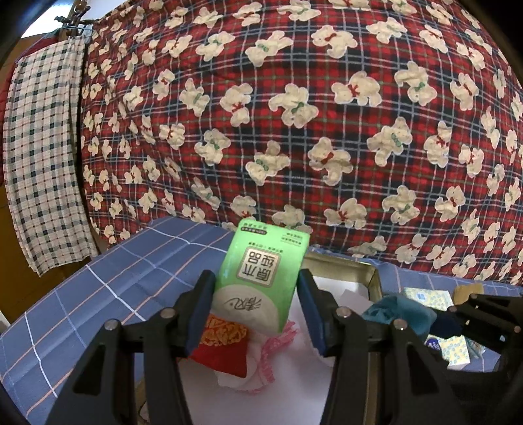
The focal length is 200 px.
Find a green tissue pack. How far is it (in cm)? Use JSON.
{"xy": [257, 276], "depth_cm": 11.2}
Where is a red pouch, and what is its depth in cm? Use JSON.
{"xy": [222, 348], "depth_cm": 13.1}
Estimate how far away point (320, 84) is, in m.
0.233
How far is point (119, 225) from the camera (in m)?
0.615
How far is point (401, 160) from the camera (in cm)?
23.7
